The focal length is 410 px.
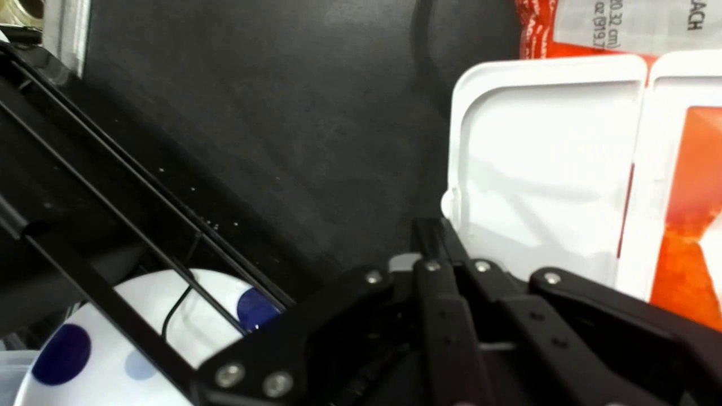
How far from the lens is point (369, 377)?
11.5 centimetres

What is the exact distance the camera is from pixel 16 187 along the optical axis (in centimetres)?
18.2

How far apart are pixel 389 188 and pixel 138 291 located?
0.15 meters

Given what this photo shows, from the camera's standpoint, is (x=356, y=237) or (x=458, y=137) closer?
(x=458, y=137)

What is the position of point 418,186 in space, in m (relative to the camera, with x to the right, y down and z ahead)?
(0.031, -0.009, 0.228)

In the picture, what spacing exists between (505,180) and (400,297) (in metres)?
0.08

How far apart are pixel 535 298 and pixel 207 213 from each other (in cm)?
19.8

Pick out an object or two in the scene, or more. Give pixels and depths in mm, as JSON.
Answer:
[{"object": "lid", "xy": [547, 153], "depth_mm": 162}]

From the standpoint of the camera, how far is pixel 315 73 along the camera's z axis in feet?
0.77

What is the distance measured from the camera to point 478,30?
0.19 meters

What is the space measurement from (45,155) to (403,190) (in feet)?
0.63

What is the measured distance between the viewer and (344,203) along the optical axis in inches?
9.86

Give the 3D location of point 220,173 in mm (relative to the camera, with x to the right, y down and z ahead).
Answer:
(-98, -21, 286)

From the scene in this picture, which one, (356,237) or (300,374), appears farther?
(356,237)

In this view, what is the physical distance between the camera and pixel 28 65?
268 mm

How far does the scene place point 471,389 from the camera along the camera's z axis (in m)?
0.07

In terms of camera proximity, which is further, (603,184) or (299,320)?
(603,184)

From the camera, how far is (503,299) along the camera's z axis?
0.10 meters
